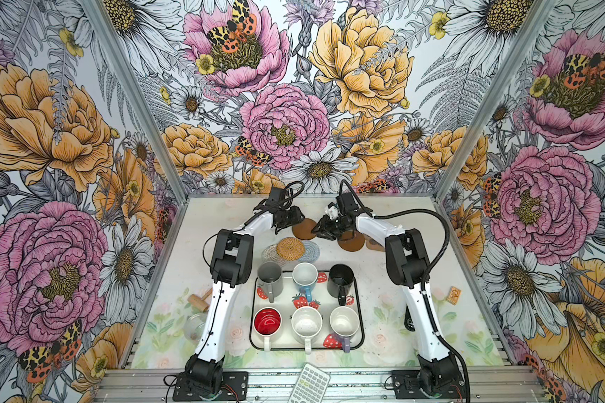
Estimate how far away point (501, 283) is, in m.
0.91
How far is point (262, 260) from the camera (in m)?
1.02
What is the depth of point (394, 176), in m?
1.22
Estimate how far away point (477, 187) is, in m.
1.03
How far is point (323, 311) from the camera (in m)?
0.80
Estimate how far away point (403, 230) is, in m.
0.71
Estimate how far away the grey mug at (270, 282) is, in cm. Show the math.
Opposite edges: (270, 261), (270, 302)
Actual span ≈ 13.0 cm
Apparent span = 302 - 261 = 41 px
Focal length ≈ 270 px
Depth = focal length × actual span / apparent span = 270 × 13.0 / 41 = 85.6 cm
